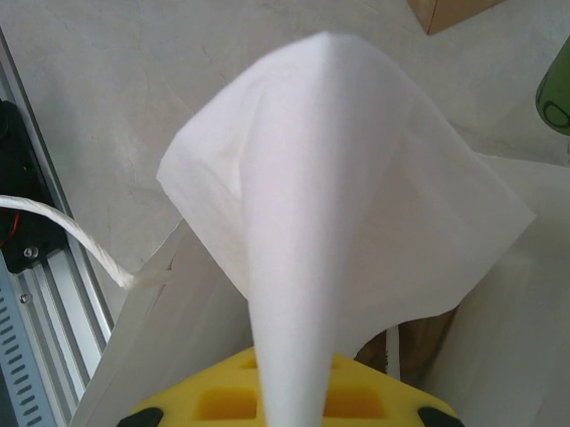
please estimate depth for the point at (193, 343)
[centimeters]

15.8 centimeters.

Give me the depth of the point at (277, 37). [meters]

0.415 meters.

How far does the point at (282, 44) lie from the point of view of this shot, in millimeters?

412 millimeters.

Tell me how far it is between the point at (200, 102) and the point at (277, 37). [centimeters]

10.6 centimeters.

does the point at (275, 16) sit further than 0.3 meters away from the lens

Yes.

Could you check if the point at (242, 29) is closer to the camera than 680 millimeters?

Yes.

